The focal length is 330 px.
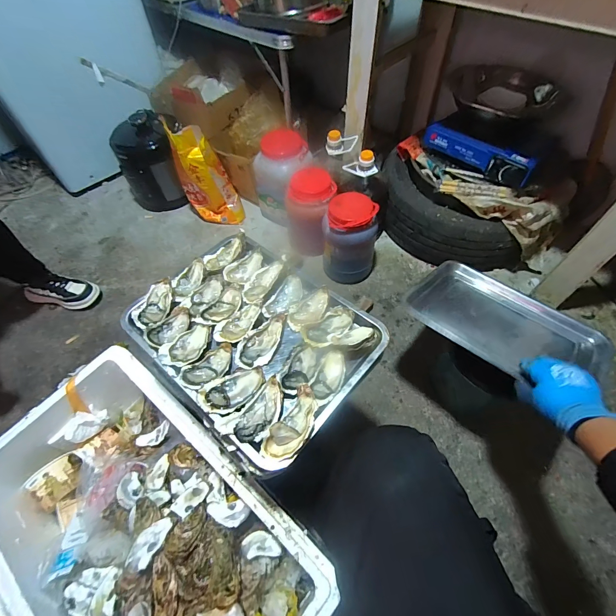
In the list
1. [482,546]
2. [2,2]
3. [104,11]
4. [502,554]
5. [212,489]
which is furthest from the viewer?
[104,11]

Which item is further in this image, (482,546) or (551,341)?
(551,341)

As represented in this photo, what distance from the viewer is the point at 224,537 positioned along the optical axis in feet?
1.984

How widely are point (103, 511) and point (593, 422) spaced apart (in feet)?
2.832

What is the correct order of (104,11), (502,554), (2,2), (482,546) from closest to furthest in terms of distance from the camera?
(482,546) → (502,554) → (2,2) → (104,11)

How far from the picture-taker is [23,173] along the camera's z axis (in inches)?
61.20

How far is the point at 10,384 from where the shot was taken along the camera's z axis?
40.09 inches

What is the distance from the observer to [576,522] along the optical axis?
0.773 meters

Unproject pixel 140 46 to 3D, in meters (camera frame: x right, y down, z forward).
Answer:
(-0.665, -1.041, 1.325)

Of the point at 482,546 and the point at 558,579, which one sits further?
the point at 558,579

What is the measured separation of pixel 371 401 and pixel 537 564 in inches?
19.81

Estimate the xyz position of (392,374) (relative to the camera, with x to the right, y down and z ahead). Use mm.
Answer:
(256, 203, 997)

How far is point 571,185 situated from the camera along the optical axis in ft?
3.717

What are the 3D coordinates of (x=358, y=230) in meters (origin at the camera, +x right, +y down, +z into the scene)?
(0.157, -0.238, 1.022)

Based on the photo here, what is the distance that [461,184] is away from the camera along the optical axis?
1.042 meters

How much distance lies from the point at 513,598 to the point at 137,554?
0.581m

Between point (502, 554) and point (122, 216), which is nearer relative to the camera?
point (502, 554)

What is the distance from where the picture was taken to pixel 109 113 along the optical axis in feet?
4.539

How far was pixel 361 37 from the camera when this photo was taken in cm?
93.2

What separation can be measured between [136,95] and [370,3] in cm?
102.8

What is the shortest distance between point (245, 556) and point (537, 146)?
4.592 ft

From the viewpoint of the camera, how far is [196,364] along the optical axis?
50.8 cm

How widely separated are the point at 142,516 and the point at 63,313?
0.830 metres
